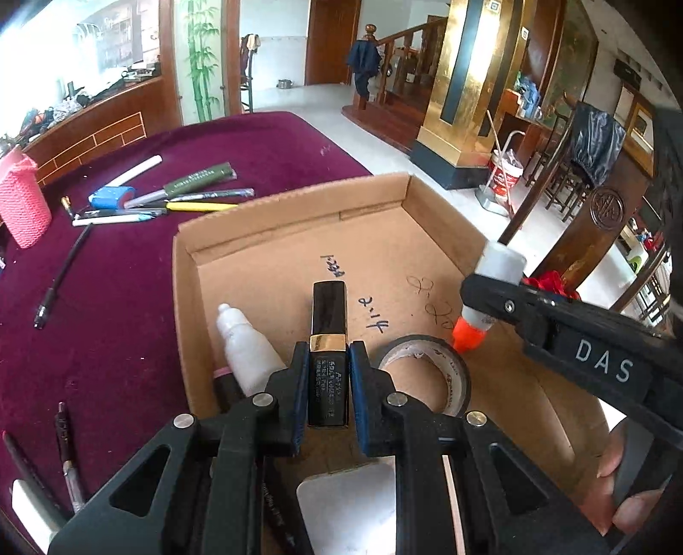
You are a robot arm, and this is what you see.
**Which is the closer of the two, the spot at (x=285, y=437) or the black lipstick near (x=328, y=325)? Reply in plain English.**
Should be the spot at (x=285, y=437).

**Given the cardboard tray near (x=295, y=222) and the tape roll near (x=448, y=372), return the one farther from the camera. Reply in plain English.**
The cardboard tray is farther.

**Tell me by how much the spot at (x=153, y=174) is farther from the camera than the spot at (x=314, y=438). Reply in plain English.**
by 15.9 centimeters

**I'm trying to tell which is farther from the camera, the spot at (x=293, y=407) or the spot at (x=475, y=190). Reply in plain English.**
The spot at (x=475, y=190) lies farther out.

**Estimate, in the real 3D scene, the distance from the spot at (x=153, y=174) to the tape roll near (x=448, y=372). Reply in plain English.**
My estimate is 39.2 centimeters.

